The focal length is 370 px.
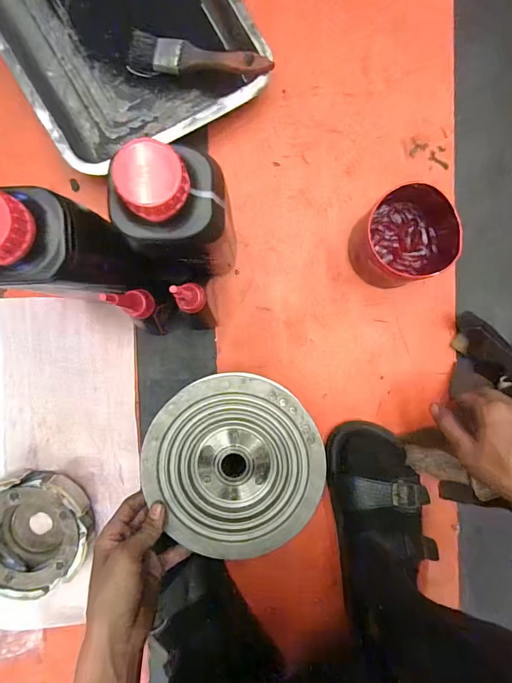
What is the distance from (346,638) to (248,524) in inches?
7.25

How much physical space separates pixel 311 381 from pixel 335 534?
19.4 cm

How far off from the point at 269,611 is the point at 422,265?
17.62 inches

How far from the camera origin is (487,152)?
0.480 metres

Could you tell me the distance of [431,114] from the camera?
1.501ft

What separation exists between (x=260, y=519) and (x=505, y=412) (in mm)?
251

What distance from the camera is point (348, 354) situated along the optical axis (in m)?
0.469

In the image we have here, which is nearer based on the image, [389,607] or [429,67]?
[389,607]

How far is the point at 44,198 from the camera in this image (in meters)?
0.257

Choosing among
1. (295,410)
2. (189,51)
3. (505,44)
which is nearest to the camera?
(295,410)

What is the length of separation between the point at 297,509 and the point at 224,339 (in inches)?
8.26

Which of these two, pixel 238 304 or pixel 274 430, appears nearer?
pixel 274 430

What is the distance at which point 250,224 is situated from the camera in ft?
1.507

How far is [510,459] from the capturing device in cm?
31.2

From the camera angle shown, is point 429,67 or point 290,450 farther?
point 429,67

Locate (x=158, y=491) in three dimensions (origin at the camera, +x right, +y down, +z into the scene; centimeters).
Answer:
(-9.7, 14.9, 37.0)

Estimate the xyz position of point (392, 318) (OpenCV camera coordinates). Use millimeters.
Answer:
(170, -28, 463)

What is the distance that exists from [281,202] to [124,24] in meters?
0.286

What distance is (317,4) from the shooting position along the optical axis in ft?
1.486

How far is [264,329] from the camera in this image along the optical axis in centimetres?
46.6

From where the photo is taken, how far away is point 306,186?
461mm

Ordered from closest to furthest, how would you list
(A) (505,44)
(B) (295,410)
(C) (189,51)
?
(B) (295,410) < (C) (189,51) < (A) (505,44)

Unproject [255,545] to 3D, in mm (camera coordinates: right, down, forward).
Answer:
(-1, 205, 375)
